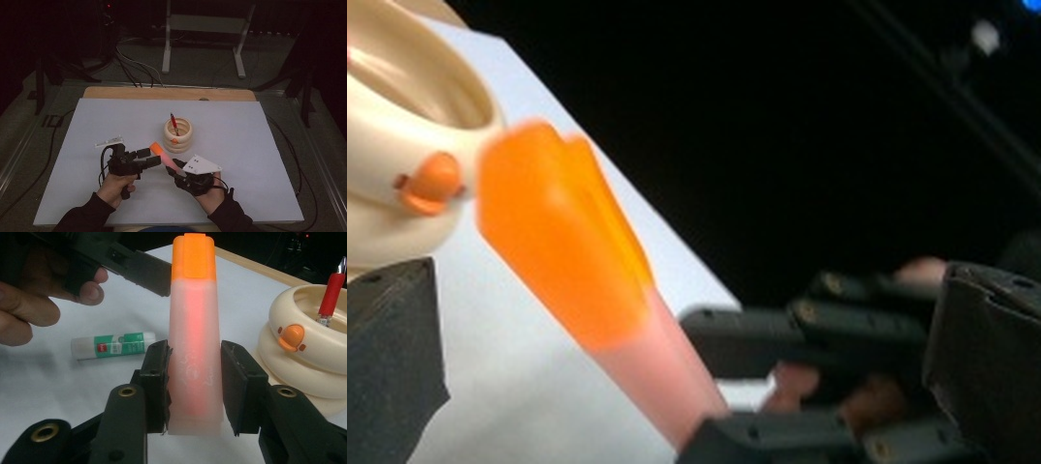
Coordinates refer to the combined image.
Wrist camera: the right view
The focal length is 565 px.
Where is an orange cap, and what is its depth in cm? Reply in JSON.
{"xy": [555, 221], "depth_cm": 8.9}
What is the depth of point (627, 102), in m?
1.225
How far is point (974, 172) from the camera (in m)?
1.010
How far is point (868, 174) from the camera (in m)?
1.080
